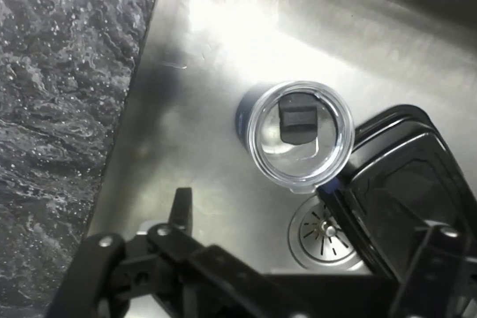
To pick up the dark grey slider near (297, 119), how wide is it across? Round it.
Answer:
It's about 3 centimeters across.
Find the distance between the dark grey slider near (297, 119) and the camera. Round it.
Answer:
Looks like 27 centimeters.
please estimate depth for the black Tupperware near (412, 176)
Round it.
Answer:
34 centimeters.
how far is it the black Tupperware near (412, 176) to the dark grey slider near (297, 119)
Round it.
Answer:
The distance is about 17 centimeters.
